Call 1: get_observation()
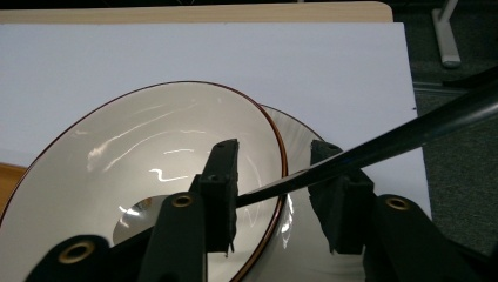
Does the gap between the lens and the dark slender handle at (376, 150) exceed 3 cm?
Yep

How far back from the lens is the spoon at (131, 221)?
14.6 cm

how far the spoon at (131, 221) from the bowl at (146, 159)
3.6 cm

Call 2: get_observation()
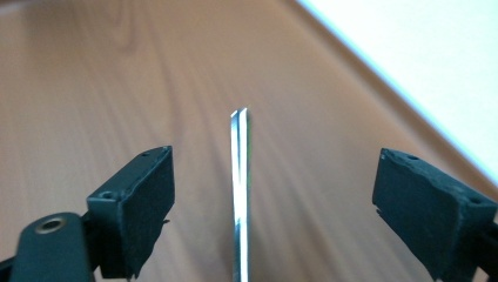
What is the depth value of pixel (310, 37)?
20.4 cm

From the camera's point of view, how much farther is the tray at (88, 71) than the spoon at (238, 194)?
4.7 cm

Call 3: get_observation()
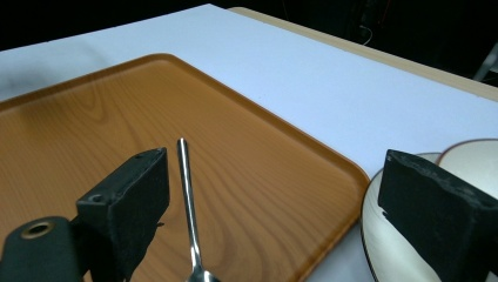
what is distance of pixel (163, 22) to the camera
56.2 cm

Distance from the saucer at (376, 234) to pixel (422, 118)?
20.1 cm

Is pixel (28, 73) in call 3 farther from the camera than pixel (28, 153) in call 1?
Yep

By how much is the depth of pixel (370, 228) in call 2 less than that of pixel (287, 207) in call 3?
7.8 cm

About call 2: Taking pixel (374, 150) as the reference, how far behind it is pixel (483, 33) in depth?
5.9 cm

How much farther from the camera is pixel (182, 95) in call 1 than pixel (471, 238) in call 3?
7.7 cm

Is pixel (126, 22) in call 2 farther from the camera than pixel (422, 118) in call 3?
Nope

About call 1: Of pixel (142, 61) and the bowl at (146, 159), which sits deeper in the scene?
Pixel (142, 61)

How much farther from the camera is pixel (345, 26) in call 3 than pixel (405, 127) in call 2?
122.2 cm

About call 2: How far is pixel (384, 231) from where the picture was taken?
13.1 cm

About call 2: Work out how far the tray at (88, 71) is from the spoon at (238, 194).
14.8 cm

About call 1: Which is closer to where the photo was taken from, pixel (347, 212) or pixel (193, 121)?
Pixel (347, 212)

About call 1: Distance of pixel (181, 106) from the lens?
13.9 cm

